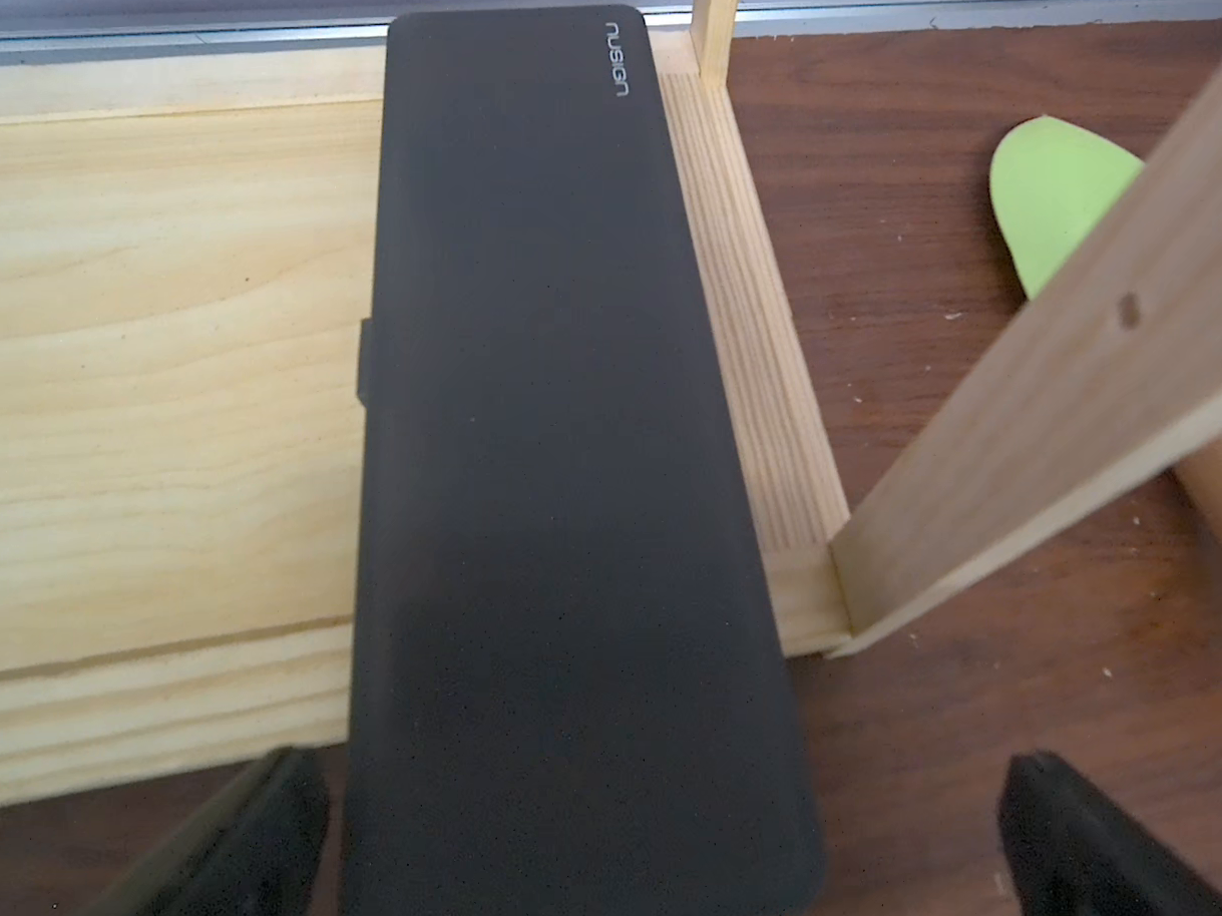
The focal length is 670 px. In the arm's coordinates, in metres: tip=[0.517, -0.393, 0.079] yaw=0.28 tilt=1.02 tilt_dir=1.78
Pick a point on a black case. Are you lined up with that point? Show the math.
Black case: at (576, 780)
Spot straight below the gripper: (664, 759)
Error right in the image ~ -0.012 m
Error up in the image ~ -0.003 m
Image right, in the arm's axes = (cos(yaw), sin(yaw)) = (cos(0.28), sin(0.28)) = (0.961, 0.276)
Image up, in the arm's axes = (-sin(yaw), cos(yaw)) = (-0.276, 0.961)
Move = error right * image right + error up * image up = -0.012 * (0.961, 0.276) + (-0.003) * (-0.276, 0.961) = (-0.011, -0.006) m
Goal = tip + move = (0.517, -0.393) + (-0.011, -0.006) = (0.506, -0.399) m
Distance to move = sqrt((-0.011)**2 + (-0.006)**2) = 0.013 m
Lined up (within 0.02 m)? 0.013 < 0.02, so yes
